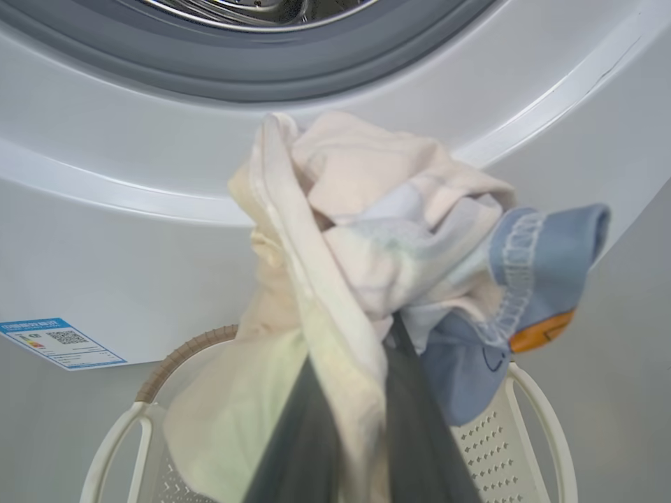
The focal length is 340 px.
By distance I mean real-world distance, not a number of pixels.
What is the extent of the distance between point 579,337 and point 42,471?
1.979ft

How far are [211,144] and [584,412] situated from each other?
43.5 centimetres

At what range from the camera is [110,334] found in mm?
341

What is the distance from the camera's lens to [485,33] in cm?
16.7

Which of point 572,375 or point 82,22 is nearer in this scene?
point 82,22

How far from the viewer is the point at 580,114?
188 mm

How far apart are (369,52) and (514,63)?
0.267ft

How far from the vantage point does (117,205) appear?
0.223 metres

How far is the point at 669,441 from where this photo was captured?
316 mm

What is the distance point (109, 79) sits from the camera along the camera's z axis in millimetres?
177

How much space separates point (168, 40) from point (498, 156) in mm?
198

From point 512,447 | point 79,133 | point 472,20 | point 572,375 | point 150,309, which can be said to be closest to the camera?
point 472,20

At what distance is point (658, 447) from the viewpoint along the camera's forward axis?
315mm

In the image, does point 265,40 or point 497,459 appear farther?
point 497,459

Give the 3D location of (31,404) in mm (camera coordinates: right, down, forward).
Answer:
(-337, 170, 405)

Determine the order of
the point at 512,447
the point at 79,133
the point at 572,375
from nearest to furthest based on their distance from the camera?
the point at 79,133 < the point at 512,447 < the point at 572,375

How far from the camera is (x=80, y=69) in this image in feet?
0.564

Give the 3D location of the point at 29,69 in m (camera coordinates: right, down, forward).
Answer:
(-0.144, -0.086, 0.168)

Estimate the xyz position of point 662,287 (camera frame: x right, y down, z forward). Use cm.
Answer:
(45.4, 5.1, 42.8)

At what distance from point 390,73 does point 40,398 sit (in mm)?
498

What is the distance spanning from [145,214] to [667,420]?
1.731 ft

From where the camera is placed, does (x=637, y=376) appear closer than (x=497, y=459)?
No

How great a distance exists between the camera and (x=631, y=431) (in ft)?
1.073
